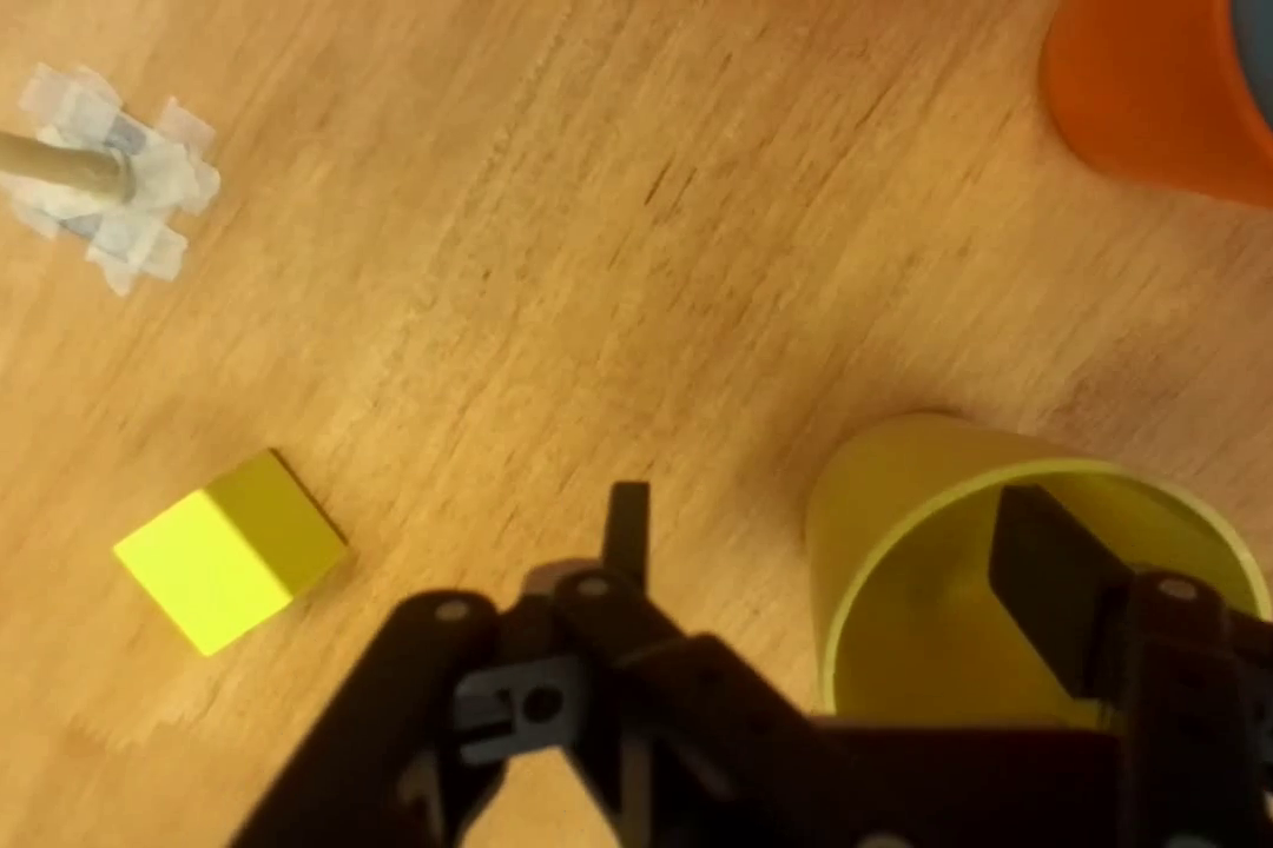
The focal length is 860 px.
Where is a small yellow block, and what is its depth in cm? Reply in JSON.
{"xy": [229, 552], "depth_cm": 20.1}
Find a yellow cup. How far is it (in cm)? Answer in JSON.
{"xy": [885, 482], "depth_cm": 16.8}
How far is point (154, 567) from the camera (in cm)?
20.2
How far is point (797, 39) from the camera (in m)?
0.201
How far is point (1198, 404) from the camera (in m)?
0.222
